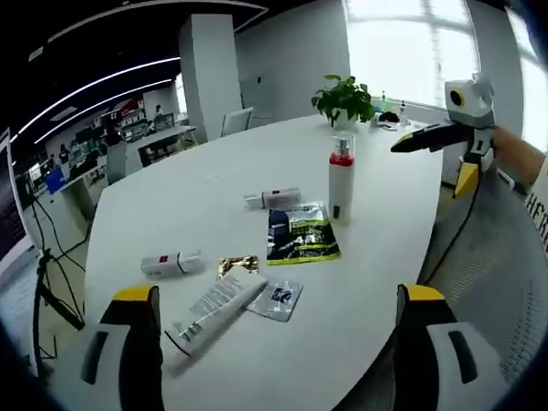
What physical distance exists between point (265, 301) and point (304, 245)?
117 millimetres

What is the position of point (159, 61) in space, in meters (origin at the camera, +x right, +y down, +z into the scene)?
(-2.849, -3.492, 3.168)

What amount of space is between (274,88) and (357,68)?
151.2 centimetres

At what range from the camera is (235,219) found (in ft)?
1.329

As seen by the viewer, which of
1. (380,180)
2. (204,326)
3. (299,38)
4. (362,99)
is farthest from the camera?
(299,38)

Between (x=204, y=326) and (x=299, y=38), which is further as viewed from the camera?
(x=299, y=38)

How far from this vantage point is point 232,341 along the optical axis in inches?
7.55

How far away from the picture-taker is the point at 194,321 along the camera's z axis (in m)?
0.191

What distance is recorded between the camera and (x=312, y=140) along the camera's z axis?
0.864 meters

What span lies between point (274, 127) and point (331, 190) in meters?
1.057

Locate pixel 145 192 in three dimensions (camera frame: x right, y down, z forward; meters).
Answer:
(-0.472, -0.045, 0.606)

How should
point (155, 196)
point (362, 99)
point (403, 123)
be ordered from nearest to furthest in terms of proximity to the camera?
point (155, 196)
point (362, 99)
point (403, 123)

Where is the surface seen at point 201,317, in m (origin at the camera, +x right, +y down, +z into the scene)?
(-0.089, 0.136, 0.197)

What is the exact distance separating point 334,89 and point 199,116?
230.8 centimetres

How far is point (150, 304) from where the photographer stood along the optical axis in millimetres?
78

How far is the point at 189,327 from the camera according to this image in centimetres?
18.2

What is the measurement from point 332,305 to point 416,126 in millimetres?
1615

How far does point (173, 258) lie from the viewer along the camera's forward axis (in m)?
0.285

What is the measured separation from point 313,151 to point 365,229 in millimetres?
472

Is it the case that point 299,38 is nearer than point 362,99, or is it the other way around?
point 362,99

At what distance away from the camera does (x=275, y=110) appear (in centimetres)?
314.3

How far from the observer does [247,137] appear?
107.3 centimetres

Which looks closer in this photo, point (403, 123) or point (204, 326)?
point (204, 326)
